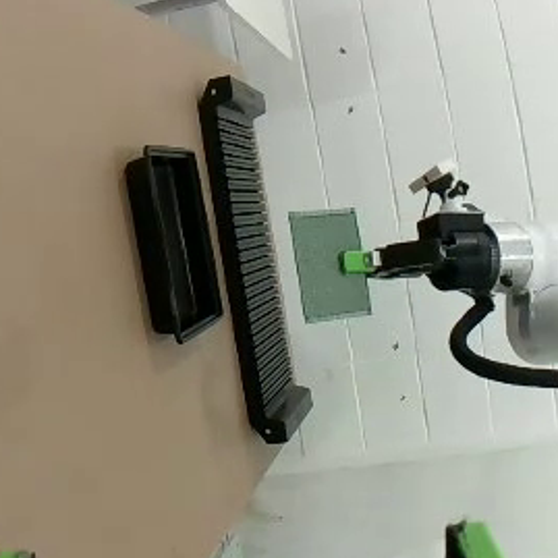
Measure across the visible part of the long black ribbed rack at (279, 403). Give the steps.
True size ≈ 47.4 cm
Edges: (226, 76), (284, 441)
Size in pixels = √((284 − 226)² + (441 − 76)²) = 370 px
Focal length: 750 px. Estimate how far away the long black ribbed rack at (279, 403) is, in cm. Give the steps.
Distance = focal length × true size ÷ size in pixels = 750 × 47.4 ÷ 370 = 96.1 cm
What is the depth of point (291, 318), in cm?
218.5
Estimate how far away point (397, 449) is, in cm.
217.4
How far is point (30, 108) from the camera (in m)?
0.527
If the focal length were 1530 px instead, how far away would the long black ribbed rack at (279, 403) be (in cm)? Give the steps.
Distance = focal length × true size ÷ size in pixels = 1530 × 47.4 ÷ 370 = 196.0 cm
